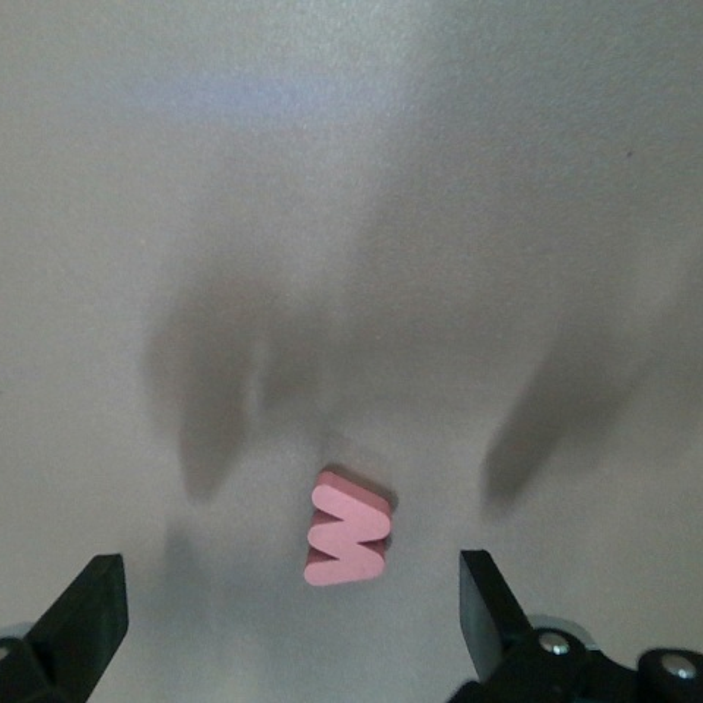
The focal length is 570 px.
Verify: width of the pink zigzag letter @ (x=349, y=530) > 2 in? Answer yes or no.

No.

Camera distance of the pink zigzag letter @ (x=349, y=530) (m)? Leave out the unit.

0.167

